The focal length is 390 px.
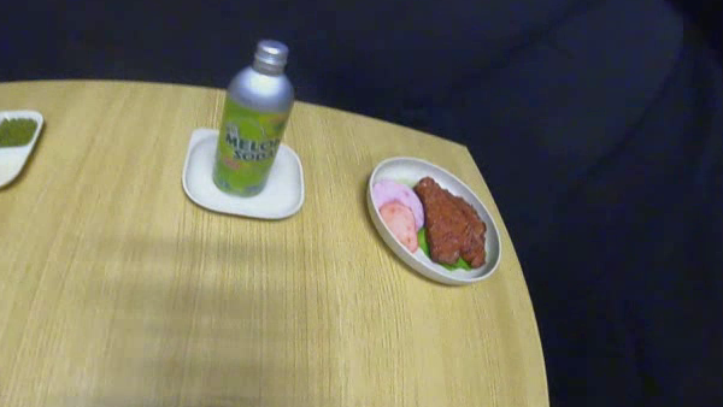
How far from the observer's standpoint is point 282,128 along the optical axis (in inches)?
13.98

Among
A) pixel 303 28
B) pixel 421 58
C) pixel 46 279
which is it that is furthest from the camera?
pixel 421 58

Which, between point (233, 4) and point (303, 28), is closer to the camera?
point (233, 4)

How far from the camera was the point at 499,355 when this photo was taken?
1.367 ft

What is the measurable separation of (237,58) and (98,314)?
1.709ft

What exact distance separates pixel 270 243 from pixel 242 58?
406 mm

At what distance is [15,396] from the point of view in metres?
0.181

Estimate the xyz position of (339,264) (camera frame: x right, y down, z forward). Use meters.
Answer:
(-0.023, 0.072, 0.409)

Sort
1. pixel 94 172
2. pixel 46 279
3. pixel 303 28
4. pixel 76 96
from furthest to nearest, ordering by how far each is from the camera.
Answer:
pixel 303 28
pixel 76 96
pixel 94 172
pixel 46 279

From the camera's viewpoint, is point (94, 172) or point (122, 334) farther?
point (94, 172)

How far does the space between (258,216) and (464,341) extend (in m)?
0.274

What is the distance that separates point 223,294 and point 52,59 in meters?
0.602

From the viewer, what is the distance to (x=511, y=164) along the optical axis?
86.2cm

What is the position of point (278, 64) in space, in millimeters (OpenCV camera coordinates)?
(-56, -133, 306)

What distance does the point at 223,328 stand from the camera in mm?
308

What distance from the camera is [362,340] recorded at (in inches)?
14.04

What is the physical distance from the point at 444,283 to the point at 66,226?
0.419 meters

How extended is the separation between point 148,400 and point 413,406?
0.243 m

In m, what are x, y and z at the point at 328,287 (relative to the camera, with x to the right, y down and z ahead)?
(-0.032, 0.094, 0.383)

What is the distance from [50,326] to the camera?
9.31 inches

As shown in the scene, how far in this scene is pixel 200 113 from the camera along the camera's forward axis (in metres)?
0.508

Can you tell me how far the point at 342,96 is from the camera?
70.5 centimetres

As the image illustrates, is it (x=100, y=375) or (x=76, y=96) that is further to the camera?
(x=76, y=96)
